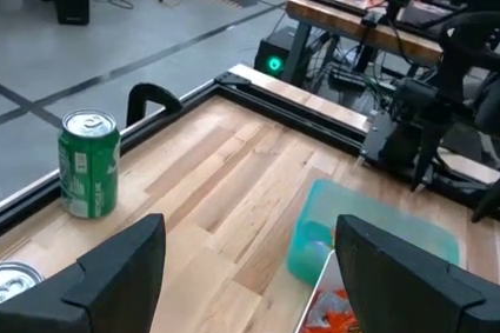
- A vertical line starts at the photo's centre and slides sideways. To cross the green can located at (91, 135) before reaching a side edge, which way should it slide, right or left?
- left
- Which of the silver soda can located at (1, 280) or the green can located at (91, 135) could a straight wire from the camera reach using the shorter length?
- the silver soda can
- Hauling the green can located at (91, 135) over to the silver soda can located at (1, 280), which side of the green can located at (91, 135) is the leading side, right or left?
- left
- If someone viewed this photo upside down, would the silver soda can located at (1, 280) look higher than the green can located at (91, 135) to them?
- yes
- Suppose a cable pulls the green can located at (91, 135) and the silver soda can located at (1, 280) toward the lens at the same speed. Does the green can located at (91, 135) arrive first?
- no
